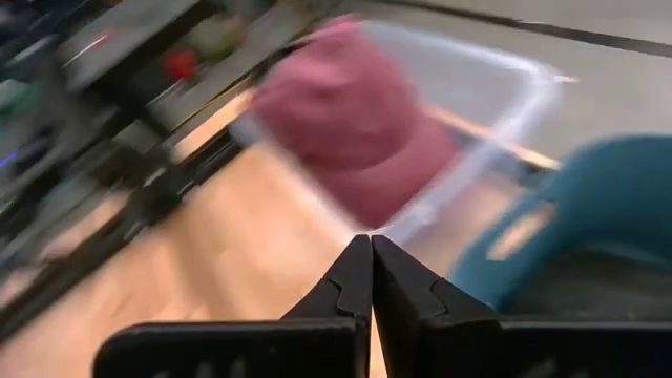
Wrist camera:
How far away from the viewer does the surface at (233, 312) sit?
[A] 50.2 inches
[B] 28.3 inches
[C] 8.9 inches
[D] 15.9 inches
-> [D]
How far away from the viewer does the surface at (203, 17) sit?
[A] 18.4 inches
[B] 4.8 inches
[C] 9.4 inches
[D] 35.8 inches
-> [D]
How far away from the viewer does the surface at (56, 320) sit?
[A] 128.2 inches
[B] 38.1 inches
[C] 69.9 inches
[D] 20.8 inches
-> [D]
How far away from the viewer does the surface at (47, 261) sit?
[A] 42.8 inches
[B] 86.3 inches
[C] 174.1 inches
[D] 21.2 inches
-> [D]
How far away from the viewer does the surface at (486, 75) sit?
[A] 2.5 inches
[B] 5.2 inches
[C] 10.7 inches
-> [C]
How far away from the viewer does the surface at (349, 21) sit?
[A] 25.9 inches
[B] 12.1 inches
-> [B]
